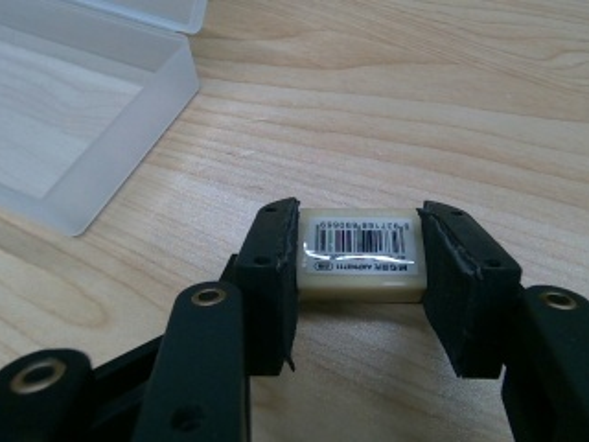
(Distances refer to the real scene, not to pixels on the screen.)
Q1. how far between pixel (567, 201) and pixel (210, 188)
A1. 11.1 cm.

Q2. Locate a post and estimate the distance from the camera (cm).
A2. No post in view.

Q3. Report the depth value at pixel (186, 242).
A3. 11.9 cm.

